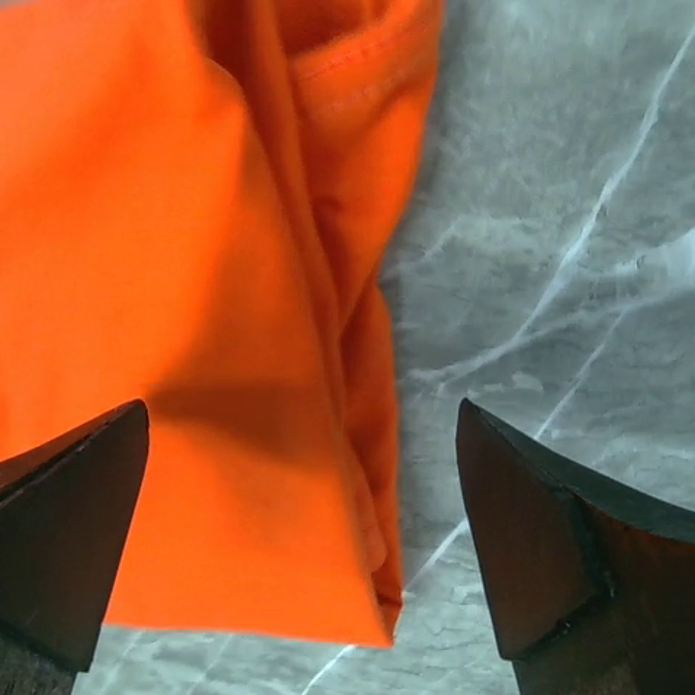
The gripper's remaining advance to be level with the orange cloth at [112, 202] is 41 mm.
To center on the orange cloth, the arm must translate left.
